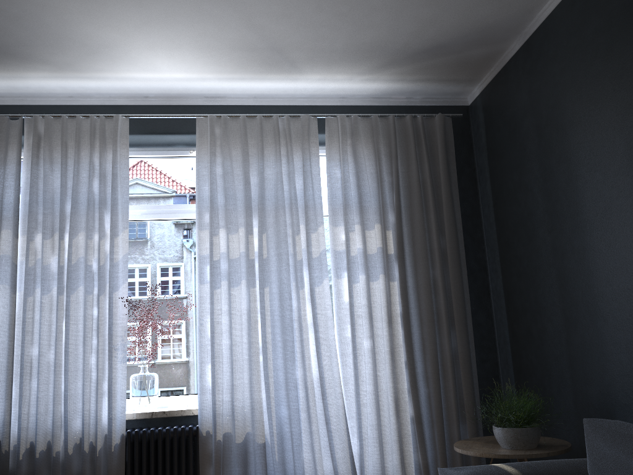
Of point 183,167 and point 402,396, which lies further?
point 183,167

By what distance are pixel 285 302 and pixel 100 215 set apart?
4.29 ft

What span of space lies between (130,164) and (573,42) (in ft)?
9.81

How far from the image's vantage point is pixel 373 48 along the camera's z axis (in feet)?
11.3

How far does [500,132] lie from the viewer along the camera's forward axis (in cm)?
374

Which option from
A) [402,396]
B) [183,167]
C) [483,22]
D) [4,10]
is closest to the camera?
[4,10]

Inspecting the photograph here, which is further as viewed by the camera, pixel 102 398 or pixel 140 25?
pixel 102 398

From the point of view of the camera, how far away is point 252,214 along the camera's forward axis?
363 cm

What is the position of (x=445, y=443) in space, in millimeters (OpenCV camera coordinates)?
(820, 1253, 3489)

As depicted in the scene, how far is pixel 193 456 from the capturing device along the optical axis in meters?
3.43

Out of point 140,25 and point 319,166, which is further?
point 319,166

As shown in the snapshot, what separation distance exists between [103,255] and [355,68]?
205 centimetres

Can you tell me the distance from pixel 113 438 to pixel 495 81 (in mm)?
3381

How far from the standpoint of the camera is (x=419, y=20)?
10.4 ft

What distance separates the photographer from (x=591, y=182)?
9.09 ft

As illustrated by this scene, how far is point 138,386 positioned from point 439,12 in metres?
2.92

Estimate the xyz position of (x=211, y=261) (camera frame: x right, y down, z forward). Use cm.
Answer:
(-67, 10, 353)

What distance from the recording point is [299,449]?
11.0ft

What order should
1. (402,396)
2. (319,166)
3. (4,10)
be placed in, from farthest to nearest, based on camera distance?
(319,166) → (402,396) → (4,10)

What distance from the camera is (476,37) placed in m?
3.39

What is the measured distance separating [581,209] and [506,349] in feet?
4.13

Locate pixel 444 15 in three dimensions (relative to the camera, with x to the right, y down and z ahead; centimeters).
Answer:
(73, -132, 314)

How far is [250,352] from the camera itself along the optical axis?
11.4ft
